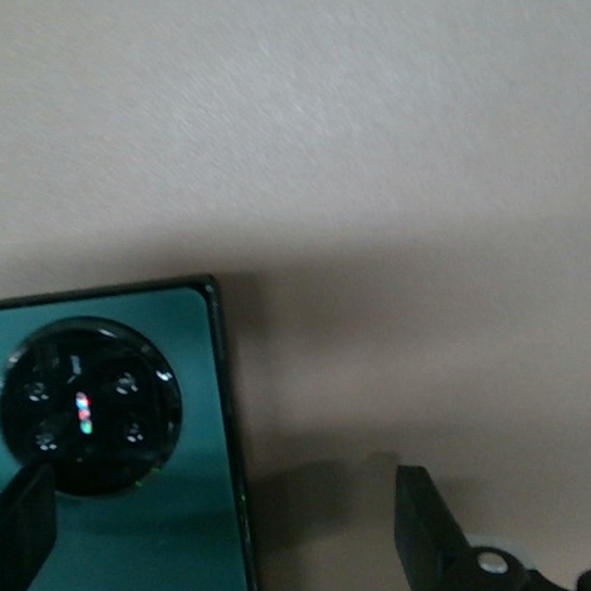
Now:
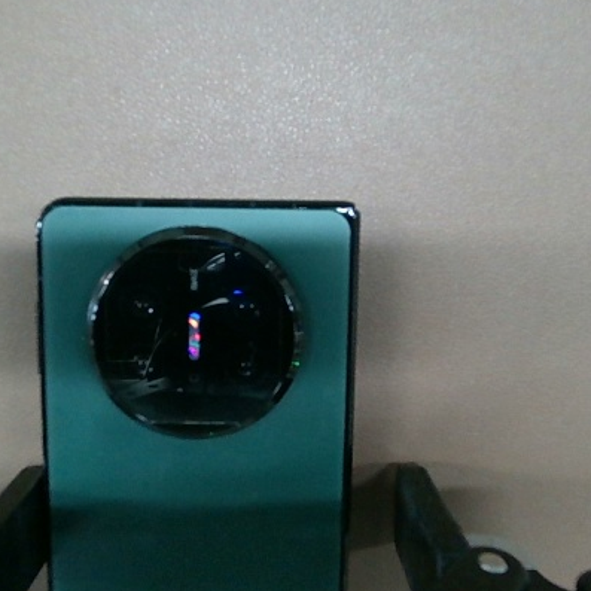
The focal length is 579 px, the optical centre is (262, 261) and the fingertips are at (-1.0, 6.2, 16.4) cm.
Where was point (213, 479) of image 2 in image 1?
[124, 531]
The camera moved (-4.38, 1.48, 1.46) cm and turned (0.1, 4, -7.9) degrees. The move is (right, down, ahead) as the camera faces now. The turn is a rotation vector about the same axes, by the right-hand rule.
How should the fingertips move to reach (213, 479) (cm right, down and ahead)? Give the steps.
In image 1: (124, 531)
Lens distortion: small
With the camera's turn undone = (124, 531) rotated by (-0.1, -4, 7.9) degrees = (43, 513)
Disparity in x = 43 − 213 = -170 px
Pixels from centre = 43 − 262 = -219 px
Depth = (focal length × move right − pixels from centre × move ahead) ÷ disparity = (579 × (-4.38) − (-219) × 1.46) ÷ (-170) = (-2536.02 − (-319.74)) ÷ (-170) = -2216.28 ÷ (-170) = 13.0 cm
Right of the camera = (x − centre x) × depth ÷ focal length = (213 − 262) × 13.0 ÷ 579 = -1.1 cm
Down from the camera = (y − centre y) × depth ÷ focal length = (479 − 261) × 13.0 ÷ 579 = 4.9 cm
Offset = (right, down, depth) − fingertips = (-1.1, 4.9, 13.0) − (-1.0, 6.2, 16.4) = (-0.1, -1.3, -3.4) cm
Would the fingertips close on that exact spot? maybe
